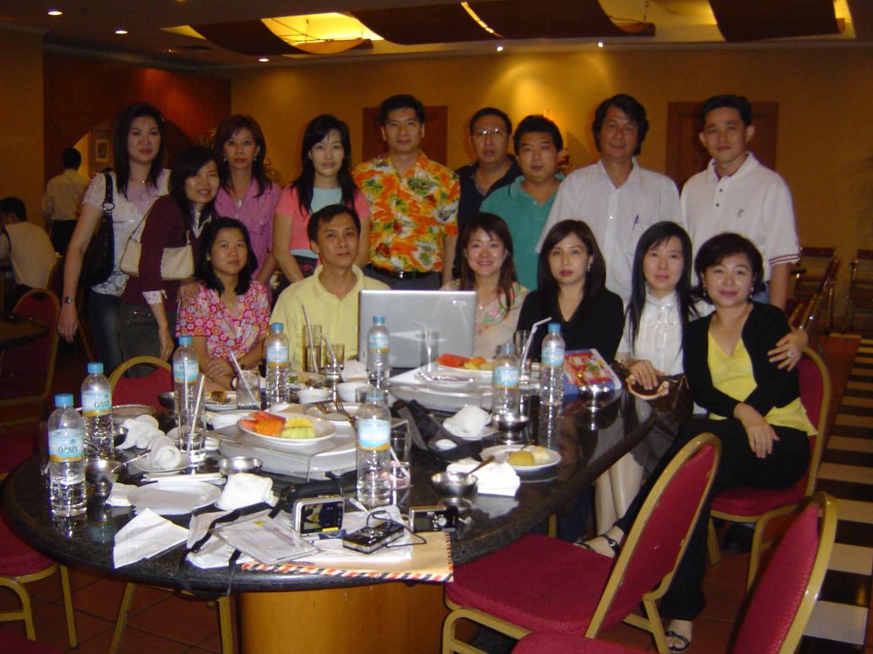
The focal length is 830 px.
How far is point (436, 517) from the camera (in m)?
1.45
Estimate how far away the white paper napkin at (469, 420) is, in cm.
196.7
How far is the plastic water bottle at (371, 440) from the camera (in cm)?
158.7
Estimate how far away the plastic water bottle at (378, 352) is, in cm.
236.5
